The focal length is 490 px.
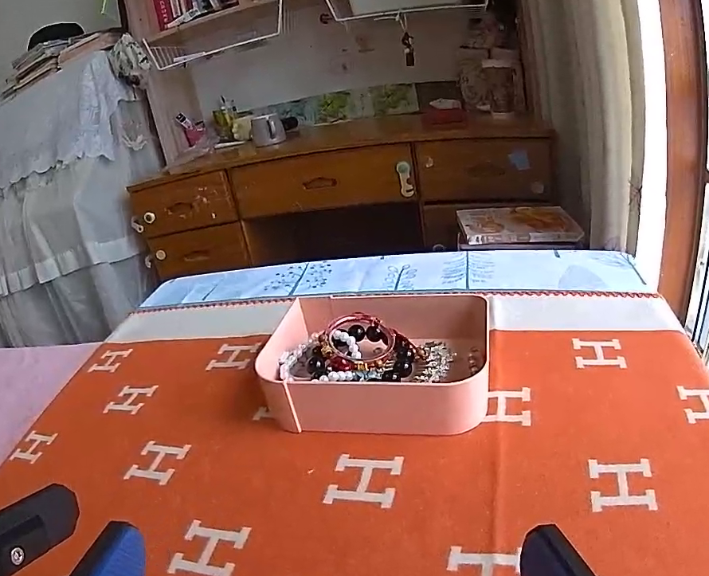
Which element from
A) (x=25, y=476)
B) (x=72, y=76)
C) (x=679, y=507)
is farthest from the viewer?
(x=72, y=76)

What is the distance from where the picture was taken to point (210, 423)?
0.38 metres

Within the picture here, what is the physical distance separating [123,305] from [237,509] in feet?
4.38

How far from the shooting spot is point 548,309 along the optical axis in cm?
46.2

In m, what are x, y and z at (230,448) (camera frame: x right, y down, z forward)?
(-0.096, 0.121, 0.353)

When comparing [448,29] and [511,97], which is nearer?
[511,97]

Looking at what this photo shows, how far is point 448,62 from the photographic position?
1.52 metres

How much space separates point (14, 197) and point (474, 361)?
1669 millimetres

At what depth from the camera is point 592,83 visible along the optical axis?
0.68m

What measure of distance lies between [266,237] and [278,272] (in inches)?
31.21

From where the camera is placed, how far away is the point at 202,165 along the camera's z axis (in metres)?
1.33

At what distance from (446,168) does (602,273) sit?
702mm

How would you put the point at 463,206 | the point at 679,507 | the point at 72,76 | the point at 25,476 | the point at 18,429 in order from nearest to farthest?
the point at 679,507
the point at 25,476
the point at 18,429
the point at 463,206
the point at 72,76

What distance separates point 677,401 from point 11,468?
0.60 meters

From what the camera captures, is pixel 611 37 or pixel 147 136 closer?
pixel 611 37

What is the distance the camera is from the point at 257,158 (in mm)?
1249

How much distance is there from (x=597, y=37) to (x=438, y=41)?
1.00m

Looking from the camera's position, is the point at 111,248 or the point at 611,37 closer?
the point at 611,37

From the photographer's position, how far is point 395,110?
1.64 metres

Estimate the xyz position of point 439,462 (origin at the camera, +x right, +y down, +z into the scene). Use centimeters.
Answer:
(5.8, 11.4, 30.7)

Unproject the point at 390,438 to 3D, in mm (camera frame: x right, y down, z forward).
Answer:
(26, 107, 336)

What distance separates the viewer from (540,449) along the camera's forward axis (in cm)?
30.1

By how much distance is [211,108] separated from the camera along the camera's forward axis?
172.2cm
